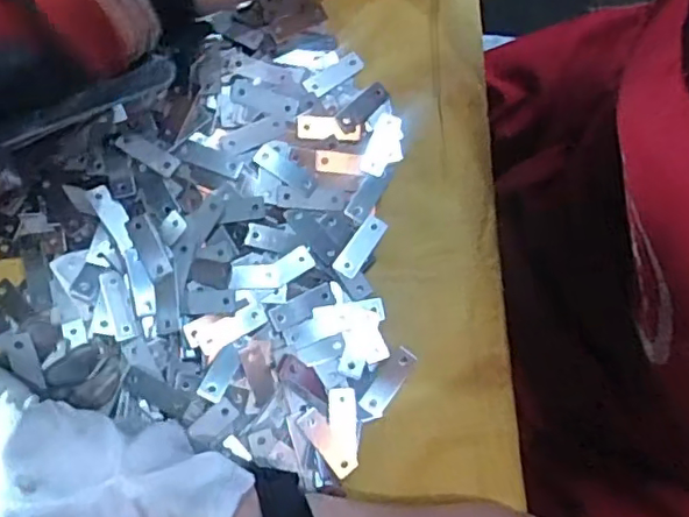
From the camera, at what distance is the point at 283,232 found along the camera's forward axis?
34.9 centimetres

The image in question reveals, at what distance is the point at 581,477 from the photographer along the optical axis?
44.9cm

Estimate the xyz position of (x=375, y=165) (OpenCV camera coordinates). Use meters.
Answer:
(0.017, -0.050, 0.367)

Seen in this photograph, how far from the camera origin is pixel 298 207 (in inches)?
13.91

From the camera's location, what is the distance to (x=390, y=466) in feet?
1.078

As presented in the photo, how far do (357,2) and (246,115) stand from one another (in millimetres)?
96

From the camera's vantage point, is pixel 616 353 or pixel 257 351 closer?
pixel 257 351

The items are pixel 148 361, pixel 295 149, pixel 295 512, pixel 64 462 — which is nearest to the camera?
pixel 64 462

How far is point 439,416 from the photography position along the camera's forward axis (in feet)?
1.101

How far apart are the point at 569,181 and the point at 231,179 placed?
0.253m

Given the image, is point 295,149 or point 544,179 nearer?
point 295,149

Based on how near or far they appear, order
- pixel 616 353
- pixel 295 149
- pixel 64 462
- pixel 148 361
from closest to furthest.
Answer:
1. pixel 64 462
2. pixel 148 361
3. pixel 295 149
4. pixel 616 353

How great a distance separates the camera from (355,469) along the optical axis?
326mm

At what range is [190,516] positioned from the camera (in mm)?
239

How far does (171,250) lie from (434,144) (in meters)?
0.150

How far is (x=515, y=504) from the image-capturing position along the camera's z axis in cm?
34.5

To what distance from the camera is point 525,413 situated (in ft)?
1.483

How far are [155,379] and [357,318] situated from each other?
10.3 cm

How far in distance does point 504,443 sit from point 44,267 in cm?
25.0

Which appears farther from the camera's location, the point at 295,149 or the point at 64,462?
the point at 295,149

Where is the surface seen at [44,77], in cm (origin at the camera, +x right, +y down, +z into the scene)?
(-13.0, -7.8, 28.9)

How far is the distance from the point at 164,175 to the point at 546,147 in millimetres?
274

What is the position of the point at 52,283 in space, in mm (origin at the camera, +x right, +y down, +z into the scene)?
(-149, 13, 341)
